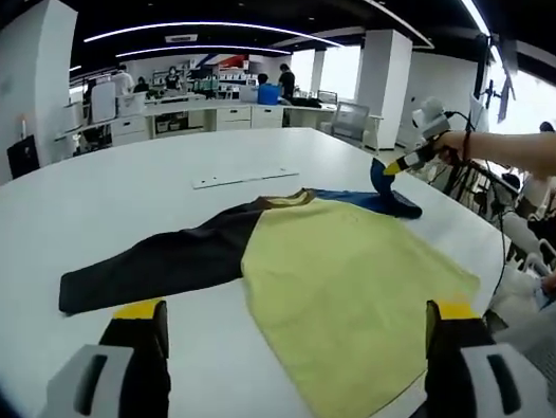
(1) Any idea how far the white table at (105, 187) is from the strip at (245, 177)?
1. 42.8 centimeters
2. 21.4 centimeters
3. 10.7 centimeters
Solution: 1. 42.8 centimeters
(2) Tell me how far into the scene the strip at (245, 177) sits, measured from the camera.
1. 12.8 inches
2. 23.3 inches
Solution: 2. 23.3 inches
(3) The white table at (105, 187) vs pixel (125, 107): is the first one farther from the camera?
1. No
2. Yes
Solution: 1. No
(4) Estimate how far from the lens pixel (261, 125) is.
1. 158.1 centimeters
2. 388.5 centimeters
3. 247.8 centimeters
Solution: 3. 247.8 centimeters
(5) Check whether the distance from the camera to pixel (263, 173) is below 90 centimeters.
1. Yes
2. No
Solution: 1. Yes
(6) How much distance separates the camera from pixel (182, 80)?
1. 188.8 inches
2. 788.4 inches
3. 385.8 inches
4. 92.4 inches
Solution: 1. 188.8 inches
